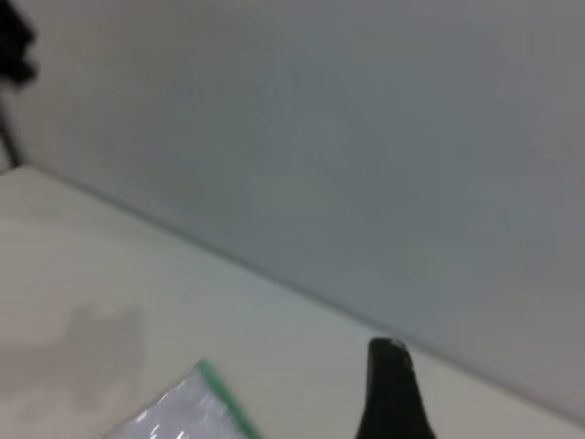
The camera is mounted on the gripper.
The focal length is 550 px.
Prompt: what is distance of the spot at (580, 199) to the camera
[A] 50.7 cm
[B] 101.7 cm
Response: A

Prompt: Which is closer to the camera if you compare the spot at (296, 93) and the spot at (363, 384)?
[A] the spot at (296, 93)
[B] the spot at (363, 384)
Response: A

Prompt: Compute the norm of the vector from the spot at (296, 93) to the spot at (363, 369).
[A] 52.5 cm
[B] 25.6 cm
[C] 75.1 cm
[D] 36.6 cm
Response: D

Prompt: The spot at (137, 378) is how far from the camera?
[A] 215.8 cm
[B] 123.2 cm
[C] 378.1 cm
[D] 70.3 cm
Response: D

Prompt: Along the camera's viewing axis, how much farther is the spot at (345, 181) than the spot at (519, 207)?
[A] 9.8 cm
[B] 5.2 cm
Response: A

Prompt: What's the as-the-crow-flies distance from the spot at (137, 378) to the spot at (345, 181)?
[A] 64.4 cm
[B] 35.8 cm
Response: B

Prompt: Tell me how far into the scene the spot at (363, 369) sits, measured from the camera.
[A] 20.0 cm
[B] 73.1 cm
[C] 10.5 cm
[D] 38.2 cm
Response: B

